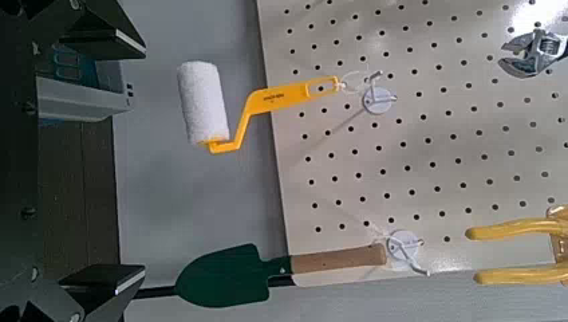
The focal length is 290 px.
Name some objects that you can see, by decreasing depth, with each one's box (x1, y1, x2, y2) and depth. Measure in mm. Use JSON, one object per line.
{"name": "white pegboard", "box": [259, 0, 568, 272], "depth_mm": 334}
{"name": "yellow paint roller", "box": [178, 62, 342, 154], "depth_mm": 279}
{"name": "metal adjustable wrench", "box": [498, 28, 568, 79], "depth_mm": 253}

